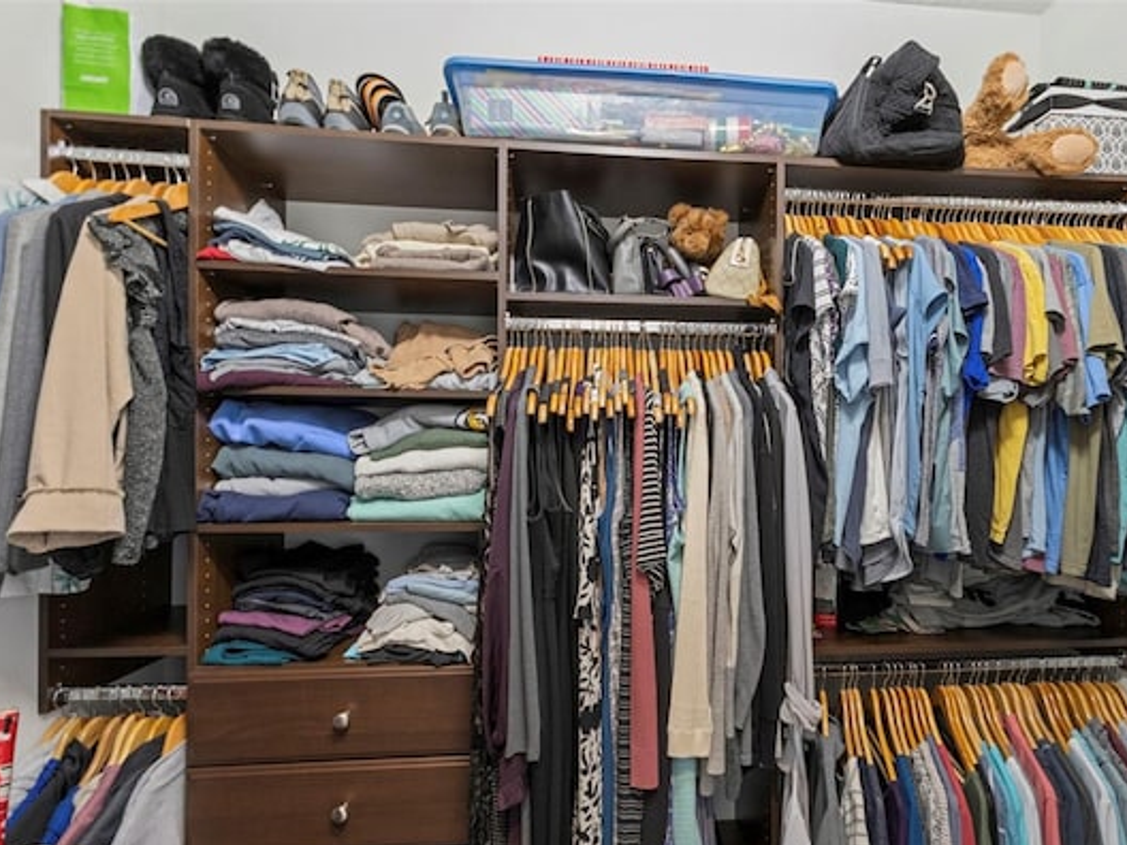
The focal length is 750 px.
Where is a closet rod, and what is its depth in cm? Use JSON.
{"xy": [967, 205], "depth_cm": 164.0}
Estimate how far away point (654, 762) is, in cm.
136.2
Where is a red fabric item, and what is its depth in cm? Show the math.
Position in the image: (643, 630)
Edges: (639, 378), (647, 788)
Apparent size = sqrt((647 - 639)**2 + (788 - 378)**2) = 410 px
Actual size ~ 74.8 cm
Depth = focal length * actual size / apparent size = 750 * 74.8 / 410 = 136.8 cm
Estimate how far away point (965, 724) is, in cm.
156.6
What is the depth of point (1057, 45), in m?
1.918
